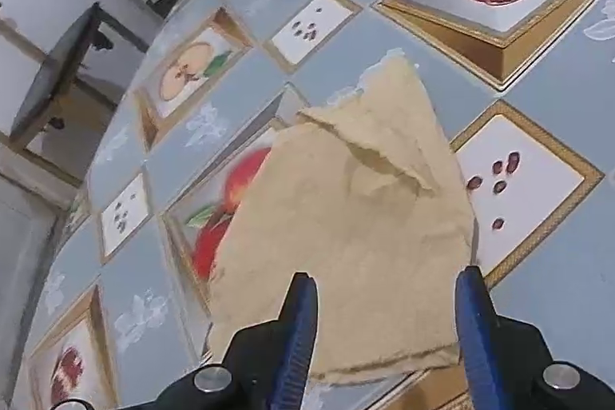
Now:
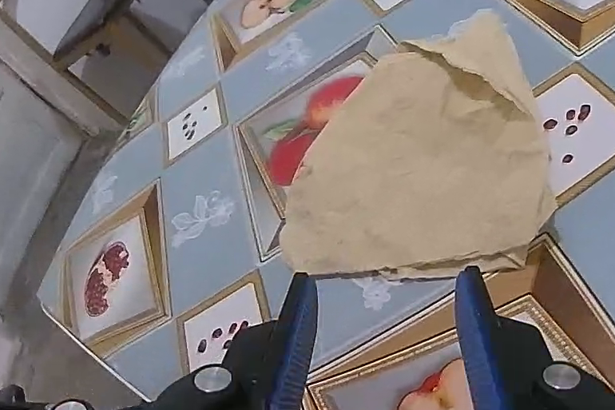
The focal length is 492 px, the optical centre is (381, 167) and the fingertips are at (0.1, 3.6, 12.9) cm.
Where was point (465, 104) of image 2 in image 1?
[370, 180]
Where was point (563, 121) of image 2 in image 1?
[489, 177]
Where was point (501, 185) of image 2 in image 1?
[418, 276]
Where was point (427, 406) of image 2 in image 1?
out of view
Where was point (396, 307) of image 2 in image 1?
out of view
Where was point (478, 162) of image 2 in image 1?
[390, 249]
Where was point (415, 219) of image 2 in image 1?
[334, 319]
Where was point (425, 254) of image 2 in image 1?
[349, 357]
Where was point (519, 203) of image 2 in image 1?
[440, 295]
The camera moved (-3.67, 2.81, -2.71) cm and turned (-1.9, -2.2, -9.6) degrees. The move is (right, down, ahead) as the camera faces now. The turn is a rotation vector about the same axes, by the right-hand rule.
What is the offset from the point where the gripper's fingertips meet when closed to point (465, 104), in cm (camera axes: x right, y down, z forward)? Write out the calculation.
Same point in image 1: (370, 180)
Lens distortion: small
Without the rotation = (370, 180) rotated by (1.9, 2.2, 9.6) degrees = (388, 163)
Parallax in x = 388 - 465 = -77 px
Pixels from centre = 388 - 381 = 7 px
Depth = (focal length * move right - pixels from centre * move ahead) / parallax = (492 * (-3.67) - 7 * (-2.71)) / (-77) = (-1805.64 - (-18.97)) / (-77) = -1786.67 / (-77) = 23.2 cm
Right of the camera = (x - centre x) * depth / focal length = (465 - 381) * 23.2 / 492 = 4.0 cm
Down from the camera = (y - centre y) * depth / focal length = (104 - 167) * 23.2 / 492 = -3.0 cm
Offset = (right, down, depth) - fingertips = (4.0, -3.0, 23.2) - (0.1, 3.6, 12.9) = (3.9, -6.6, 10.3) cm
Would closing now pinch that exact spot? no
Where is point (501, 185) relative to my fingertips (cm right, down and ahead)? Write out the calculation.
Same point in image 1: (418, 276)
Lens distortion: small
Without the rotation = (418, 276) rotated by (1.9, 2.2, 9.6) degrees = (419, 266)
Parallax in x = 419 - 501 = -82 px
Pixels from centre = 419 - 381 = 38 px
Depth = (focal length * move right - pixels from centre * move ahead) / parallax = (492 * (-3.67) - 38 * (-2.71)) / (-82) = (-1805.64 - (-102.98)) / (-82) = -1702.66 / (-82) = 20.8 cm
Right of the camera = (x - centre x) * depth / focal length = (501 - 381) * 20.8 / 492 = 5.1 cm
Down from the camera = (y - centre y) * depth / focal length = (185 - 167) * 20.8 / 492 = 0.8 cm
Offset = (right, down, depth) - fingertips = (5.1, 0.8, 20.8) - (0.1, 3.6, 12.9) = (5.0, -2.8, 7.9) cm
Would closing now pinch that exact spot? no
